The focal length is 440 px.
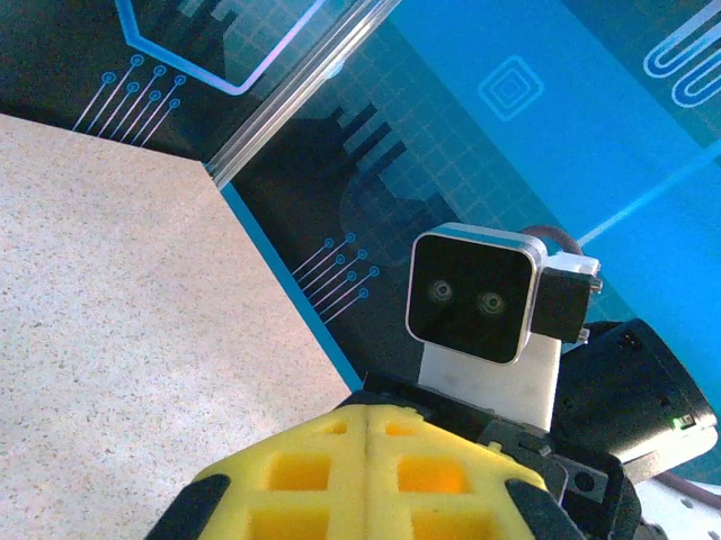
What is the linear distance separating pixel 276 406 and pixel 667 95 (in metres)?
0.66

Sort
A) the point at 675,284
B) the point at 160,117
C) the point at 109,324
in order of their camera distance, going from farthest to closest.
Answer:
the point at 160,117, the point at 675,284, the point at 109,324

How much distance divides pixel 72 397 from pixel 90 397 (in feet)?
0.05

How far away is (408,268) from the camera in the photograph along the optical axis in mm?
734

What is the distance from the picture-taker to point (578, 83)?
61.7 cm

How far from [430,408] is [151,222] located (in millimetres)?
546

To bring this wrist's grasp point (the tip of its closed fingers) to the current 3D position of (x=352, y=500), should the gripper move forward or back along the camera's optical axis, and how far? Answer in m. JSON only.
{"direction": "back", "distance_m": 0.036}

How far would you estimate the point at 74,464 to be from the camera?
1.109ft

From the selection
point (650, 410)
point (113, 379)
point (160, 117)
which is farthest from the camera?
point (160, 117)

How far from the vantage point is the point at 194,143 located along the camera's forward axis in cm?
76.6

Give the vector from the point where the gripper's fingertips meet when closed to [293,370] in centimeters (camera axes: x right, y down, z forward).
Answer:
(-9.7, 11.1, 53.4)

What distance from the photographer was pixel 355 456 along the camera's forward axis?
68 mm

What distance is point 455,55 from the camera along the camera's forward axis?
68.4cm

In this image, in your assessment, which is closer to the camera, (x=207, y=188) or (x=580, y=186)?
(x=580, y=186)

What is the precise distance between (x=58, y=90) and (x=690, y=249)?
2.748 ft

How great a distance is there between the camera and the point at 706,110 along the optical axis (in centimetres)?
55.9

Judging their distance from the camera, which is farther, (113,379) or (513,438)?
(113,379)

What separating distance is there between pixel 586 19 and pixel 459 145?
23.9cm

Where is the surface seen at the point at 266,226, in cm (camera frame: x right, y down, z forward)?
(-17.9, -8.2, 83.8)

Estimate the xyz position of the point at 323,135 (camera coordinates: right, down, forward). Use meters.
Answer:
(-0.065, -0.239, 0.782)

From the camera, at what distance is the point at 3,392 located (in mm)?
332

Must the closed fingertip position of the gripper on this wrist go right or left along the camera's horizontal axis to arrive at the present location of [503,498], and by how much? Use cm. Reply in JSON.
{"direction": "right", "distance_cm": 1.8}

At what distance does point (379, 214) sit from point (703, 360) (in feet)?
1.66

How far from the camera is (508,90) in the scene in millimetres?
656

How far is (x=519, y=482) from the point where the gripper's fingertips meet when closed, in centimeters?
3.8

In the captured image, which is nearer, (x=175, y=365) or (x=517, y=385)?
(x=517, y=385)

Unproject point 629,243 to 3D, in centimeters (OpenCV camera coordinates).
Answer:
(37.3, -3.6, 60.4)
